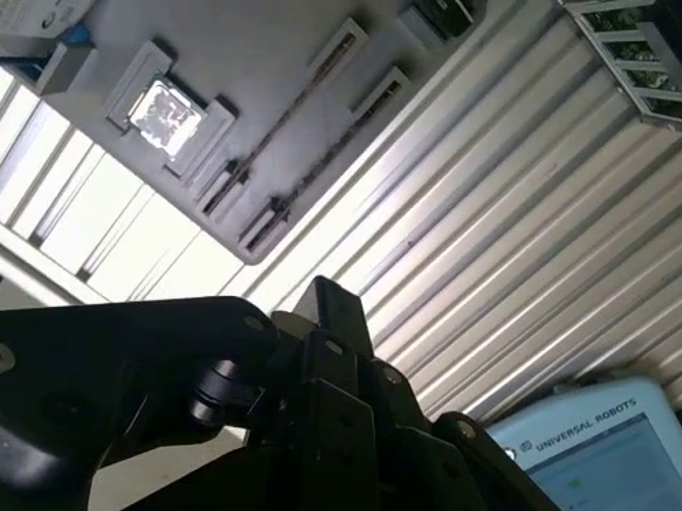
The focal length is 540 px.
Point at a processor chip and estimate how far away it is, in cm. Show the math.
Pixel: (165, 115)
Edges: (141, 98), (190, 137)
Span in the image = sqrt((190 - 141)^2 + (137 - 98)^2) = 63 px
True span: about 3.6 cm
Distance = focal length * true span / span in the image = 540 * 3.6 / 63 = 30.9 cm
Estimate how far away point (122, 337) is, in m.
0.090
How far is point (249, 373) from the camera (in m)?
0.108
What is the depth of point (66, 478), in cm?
6.8
